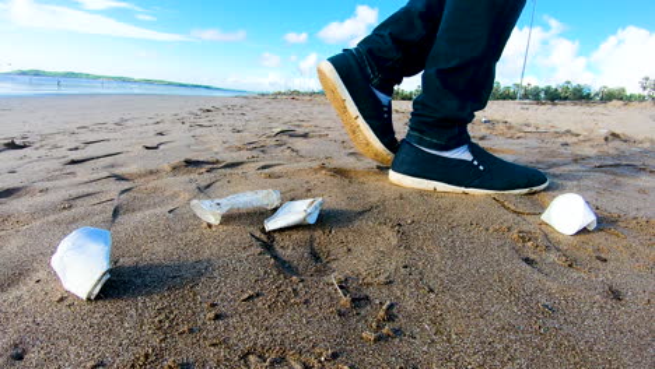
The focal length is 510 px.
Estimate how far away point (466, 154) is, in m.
0.92
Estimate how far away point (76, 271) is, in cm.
55.7
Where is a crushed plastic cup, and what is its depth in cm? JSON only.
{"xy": [235, 203], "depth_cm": 75.6}
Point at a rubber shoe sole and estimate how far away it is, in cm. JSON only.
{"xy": [449, 187], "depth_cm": 90.3}
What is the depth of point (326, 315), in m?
0.54
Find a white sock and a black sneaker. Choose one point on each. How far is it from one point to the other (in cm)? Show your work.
White sock: at (451, 153), depth: about 90.9 cm
Black sneaker: at (462, 172), depth: about 90.1 cm
Gap across the image: about 3.9 cm
Depth gap = 90.9 - 90.1 = 0.8 cm
Total distance = sqrt(gap across the image^2 + depth gap^2) = sqrt(3.9^2 + 0.8^2) = 4.0 cm
